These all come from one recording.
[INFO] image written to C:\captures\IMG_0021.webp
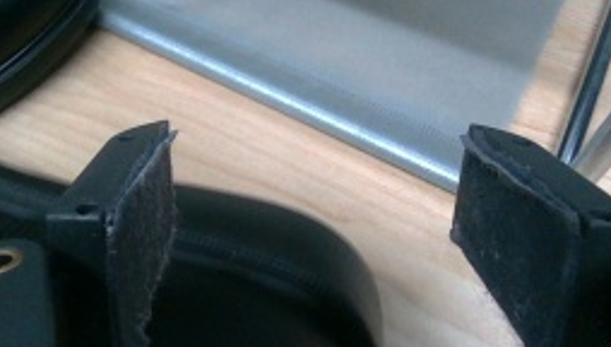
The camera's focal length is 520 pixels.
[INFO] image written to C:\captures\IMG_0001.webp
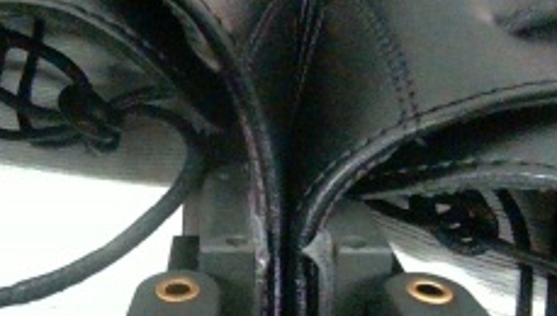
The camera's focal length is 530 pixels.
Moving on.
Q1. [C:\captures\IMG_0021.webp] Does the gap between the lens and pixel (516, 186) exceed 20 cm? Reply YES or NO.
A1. NO.

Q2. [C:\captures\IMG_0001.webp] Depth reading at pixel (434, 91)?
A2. 8.0 cm.

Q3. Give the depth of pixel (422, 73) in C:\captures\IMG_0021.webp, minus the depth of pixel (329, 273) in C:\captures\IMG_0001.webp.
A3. 17.4 cm.

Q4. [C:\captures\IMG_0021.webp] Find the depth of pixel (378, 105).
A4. 24.3 cm.

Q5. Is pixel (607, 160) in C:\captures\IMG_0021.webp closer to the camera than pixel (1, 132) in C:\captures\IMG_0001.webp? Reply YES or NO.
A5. YES.

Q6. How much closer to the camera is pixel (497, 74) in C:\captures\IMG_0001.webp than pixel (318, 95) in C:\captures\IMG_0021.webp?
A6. 16.2 cm.

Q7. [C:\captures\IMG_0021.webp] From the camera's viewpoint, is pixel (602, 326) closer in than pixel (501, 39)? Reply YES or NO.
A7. YES.

